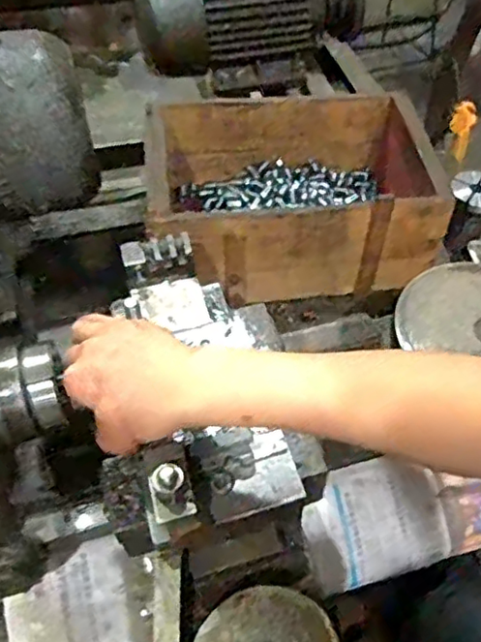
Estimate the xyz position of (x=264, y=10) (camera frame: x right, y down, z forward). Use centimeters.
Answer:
(4.1, -48.7, 98.1)

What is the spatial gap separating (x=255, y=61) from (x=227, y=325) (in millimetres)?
644

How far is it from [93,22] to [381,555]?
1081 millimetres

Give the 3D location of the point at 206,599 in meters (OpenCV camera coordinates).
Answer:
(-0.024, 0.207, 0.461)

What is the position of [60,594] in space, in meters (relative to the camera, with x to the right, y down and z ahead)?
(-0.164, 0.251, 0.584)

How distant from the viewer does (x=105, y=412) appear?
407mm

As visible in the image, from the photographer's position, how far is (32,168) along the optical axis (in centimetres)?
68.2

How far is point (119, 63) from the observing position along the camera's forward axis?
1.24 meters

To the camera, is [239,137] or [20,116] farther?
[239,137]

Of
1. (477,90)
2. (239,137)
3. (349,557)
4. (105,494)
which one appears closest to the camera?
(105,494)

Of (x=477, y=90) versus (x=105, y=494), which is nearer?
(x=105, y=494)

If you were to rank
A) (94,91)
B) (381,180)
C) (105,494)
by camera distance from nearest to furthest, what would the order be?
1. (105,494)
2. (381,180)
3. (94,91)

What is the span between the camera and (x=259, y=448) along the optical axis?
47.2cm

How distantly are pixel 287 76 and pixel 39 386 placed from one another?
2.555ft

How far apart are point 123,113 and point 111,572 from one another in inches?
31.79

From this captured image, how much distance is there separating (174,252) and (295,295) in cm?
22.9

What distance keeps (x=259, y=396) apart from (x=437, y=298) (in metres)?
0.32

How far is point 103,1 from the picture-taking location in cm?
119.1

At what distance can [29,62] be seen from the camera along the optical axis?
26.05 inches

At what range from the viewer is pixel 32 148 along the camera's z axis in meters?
0.68

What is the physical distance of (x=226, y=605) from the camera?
43.2 cm

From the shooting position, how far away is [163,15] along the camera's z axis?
3.046 feet
